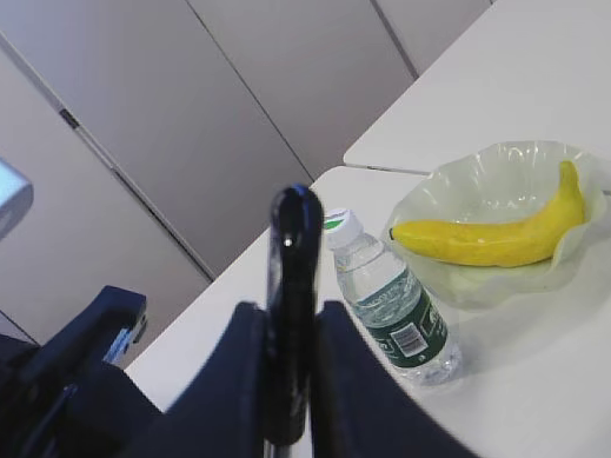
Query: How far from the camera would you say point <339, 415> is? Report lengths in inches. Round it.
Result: Estimated at 3in.
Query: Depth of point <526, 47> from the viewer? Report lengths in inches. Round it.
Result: Close to 35in.
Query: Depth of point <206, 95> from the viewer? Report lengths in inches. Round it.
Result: It's 55in away.
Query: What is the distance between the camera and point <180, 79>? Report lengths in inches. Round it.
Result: Maybe 54in.
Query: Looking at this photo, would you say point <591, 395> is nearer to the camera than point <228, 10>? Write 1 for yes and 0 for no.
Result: 1
